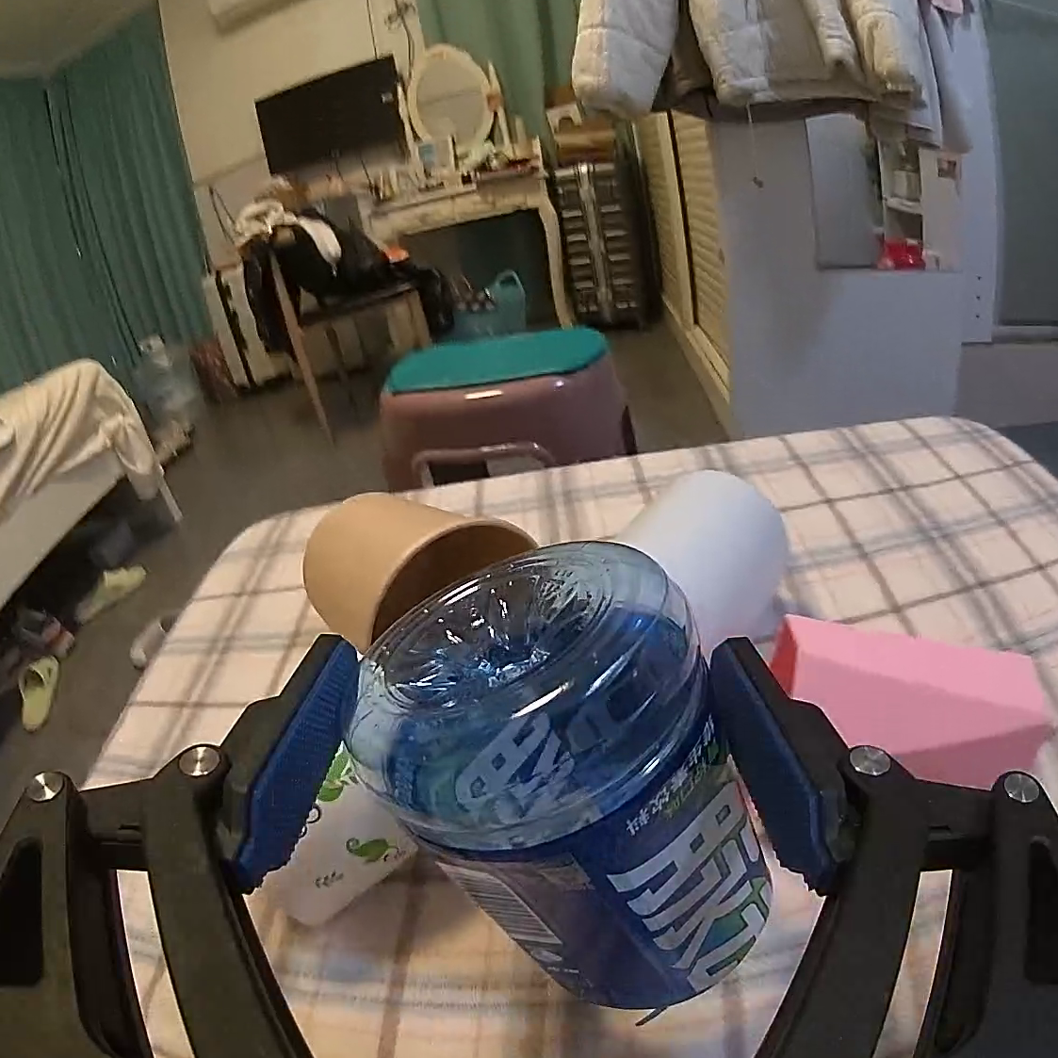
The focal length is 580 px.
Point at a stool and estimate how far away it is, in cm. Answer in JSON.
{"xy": [545, 398], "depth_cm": 68.9}
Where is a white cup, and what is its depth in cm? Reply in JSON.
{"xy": [719, 539], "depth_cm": 20.5}
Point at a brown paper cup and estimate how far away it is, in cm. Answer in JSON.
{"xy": [383, 552], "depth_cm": 20.6}
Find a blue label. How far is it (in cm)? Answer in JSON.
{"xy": [645, 904], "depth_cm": 7.8}
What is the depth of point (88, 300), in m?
2.625
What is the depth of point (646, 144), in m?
1.886
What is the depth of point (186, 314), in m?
2.808
